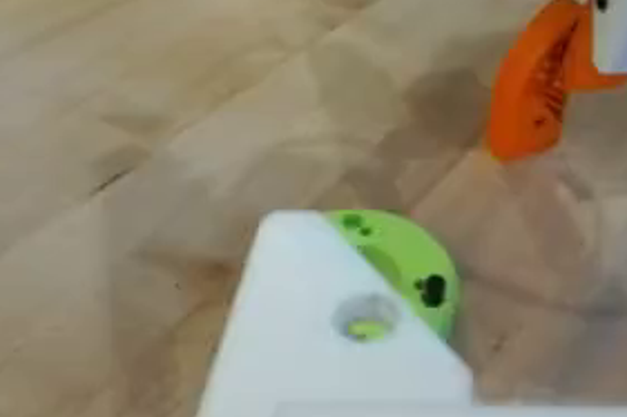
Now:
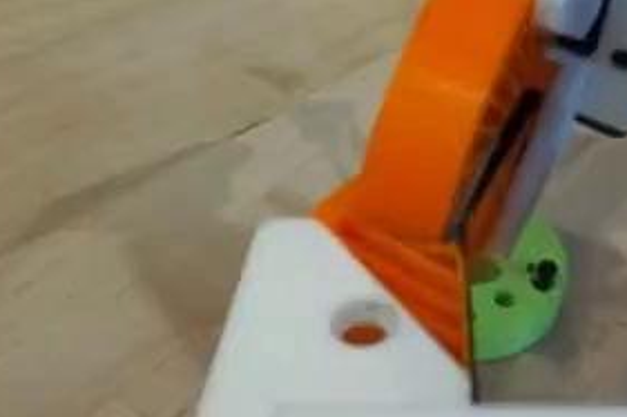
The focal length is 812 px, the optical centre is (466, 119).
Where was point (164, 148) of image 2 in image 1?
[19, 216]
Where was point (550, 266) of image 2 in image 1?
[437, 280]
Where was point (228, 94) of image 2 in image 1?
[86, 148]
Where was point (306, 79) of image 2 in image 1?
[171, 119]
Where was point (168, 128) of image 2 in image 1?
[22, 193]
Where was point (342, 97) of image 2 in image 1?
[211, 133]
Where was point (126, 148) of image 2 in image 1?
out of view
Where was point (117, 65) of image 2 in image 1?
out of view
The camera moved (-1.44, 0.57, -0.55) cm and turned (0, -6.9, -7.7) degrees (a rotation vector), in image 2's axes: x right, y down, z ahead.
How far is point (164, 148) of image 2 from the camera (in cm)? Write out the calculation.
Match in image 1: (19, 216)
Lens distortion: small
Without the rotation = (19, 216) rotated by (0, 6.9, 7.7) degrees = (131, 160)
Parallax in x = 131 - 164 = -33 px
Pixels from centre = 131 - 466 = -335 px
Depth = (focal length * move right - pixels from centre * move ahead) / parallax = (812 * (-1.44) - (-335) * (-0.55)) / (-33) = (-1169.28 - 184.25) / (-33) = -1353.53 / (-33) = 41.0 cm
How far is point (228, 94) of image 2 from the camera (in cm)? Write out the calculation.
Match in image 1: (86, 148)
Lens distortion: small
Without the rotation = (86, 148) rotated by (0, 6.9, 7.7) degrees = (199, 104)
Parallax in x = 199 - 228 = -29 px
Pixels from centre = 199 - 466 = -267 px
Depth = (focal length * move right - pixels from centre * move ahead) / parallax = (812 * (-1.44) - (-267) * (-0.55)) / (-29) = (-1169.28 - 146.85) / (-29) = -1316.13 / (-29) = 45.4 cm
